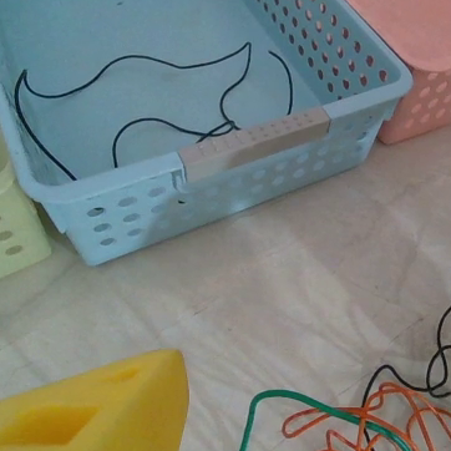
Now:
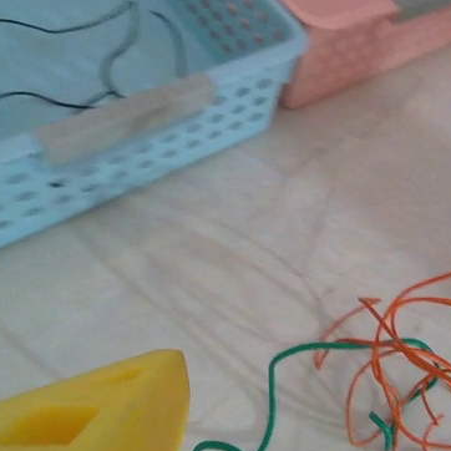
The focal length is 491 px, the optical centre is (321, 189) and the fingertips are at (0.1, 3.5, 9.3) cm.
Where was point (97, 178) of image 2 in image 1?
[217, 198]
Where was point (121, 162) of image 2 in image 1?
[239, 185]
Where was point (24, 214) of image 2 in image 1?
[154, 225]
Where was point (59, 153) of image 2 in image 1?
[194, 172]
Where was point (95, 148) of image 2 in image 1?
[222, 170]
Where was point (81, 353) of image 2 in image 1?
[193, 353]
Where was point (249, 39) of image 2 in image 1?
[356, 79]
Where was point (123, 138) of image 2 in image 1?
[245, 163]
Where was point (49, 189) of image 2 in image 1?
[177, 204]
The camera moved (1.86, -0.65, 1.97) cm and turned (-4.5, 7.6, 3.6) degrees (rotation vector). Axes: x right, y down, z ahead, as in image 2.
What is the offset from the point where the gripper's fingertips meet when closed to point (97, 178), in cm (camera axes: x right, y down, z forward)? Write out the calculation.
In image 1: (217, 198)
Lens distortion: small
With the camera's turn undone = (217, 198) rotated by (4.5, -7.6, -3.6) degrees = (146, 168)
Parallax in x = 146 - 97 = 49 px
Pixels from centre = 146 - 321 = -175 px
Depth = (focal length * move right - pixels from centre * move ahead) / parallax = (491 * 1.86 - (-175) * 1.97) / 49 = (913.26 - (-344.75)) / 49 = 1258.01 / 49 = 25.7 cm
Right of the camera = (x - centre x) * depth / focal length = (97 - 321) * 25.7 / 491 = -11.7 cm
Down from the camera = (y - centre y) * depth / focal length = (178 - 189) * 25.7 / 491 = -0.6 cm
From the fingertips = (right, down, depth) - fingertips = (-11.7, -0.6, 25.7) - (0.1, 3.5, 9.3) = (-11.8, -4.1, 16.4) cm
Between the fingers? no
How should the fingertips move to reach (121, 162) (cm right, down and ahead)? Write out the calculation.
In image 1: (239, 185)
Lens distortion: small
With the camera's turn undone = (239, 185) rotated by (4.5, -7.6, -3.6) degrees = (168, 153)
Parallax in x = 168 - 121 = 47 px
Pixels from centre = 168 - 321 = -153 px
Depth = (focal length * move right - pixels from centre * move ahead) / parallax = (491 * 1.86 - (-153) * 1.97) / 47 = (913.26 - (-301.41)) / 47 = 1214.67 / 47 = 25.8 cm
Right of the camera = (x - centre x) * depth / focal length = (121 - 321) * 25.8 / 491 = -10.5 cm
Down from the camera = (y - centre y) * depth / focal length = (162 - 189) * 25.8 / 491 = -1.4 cm
From the fingertips = (right, down, depth) - fingertips = (-10.5, -1.4, 25.8) - (0.1, 3.5, 9.3) = (-10.6, -4.9, 16.5) cm
Between the fingers? no
